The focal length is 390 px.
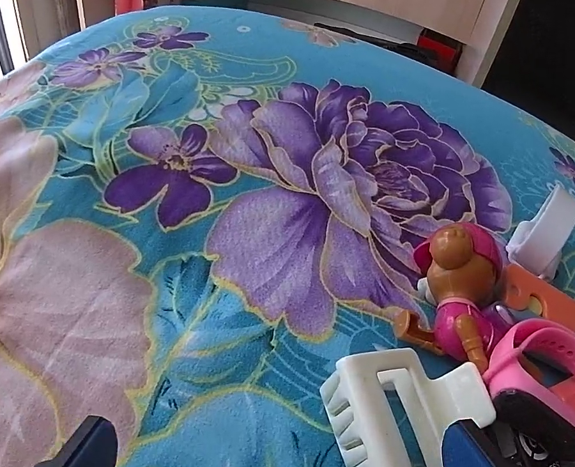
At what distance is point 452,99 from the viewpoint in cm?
30.9

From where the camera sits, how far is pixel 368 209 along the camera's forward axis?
203mm

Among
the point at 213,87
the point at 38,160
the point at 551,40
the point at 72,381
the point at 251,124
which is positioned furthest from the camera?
the point at 551,40

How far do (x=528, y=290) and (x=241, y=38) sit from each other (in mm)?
307

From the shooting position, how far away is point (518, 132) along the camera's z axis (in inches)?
11.55

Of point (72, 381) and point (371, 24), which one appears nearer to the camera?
point (72, 381)

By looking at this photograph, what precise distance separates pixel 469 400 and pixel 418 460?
30 mm

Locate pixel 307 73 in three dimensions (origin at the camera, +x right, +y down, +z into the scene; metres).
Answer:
(0.016, -0.129, 0.296)

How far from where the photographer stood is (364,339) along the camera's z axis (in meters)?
0.153

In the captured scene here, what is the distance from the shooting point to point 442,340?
5.65 inches

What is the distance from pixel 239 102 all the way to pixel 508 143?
0.210 metres

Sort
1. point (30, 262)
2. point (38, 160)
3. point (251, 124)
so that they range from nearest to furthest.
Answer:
point (30, 262)
point (38, 160)
point (251, 124)

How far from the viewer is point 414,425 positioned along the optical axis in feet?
0.378

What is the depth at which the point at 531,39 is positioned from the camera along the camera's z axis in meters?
0.901

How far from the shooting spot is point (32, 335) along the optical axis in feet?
0.427

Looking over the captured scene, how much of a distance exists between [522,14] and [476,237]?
3.744ft

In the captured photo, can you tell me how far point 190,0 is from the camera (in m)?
1.218

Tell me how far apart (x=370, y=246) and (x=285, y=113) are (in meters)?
0.114

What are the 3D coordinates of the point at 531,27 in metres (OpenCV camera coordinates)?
(0.701, -0.642, 0.877)

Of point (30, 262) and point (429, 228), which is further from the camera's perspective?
point (429, 228)

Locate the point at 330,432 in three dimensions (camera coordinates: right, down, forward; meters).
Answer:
(0.016, 0.070, 0.126)

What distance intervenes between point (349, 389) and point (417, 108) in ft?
0.796

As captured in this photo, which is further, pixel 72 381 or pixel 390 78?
pixel 390 78
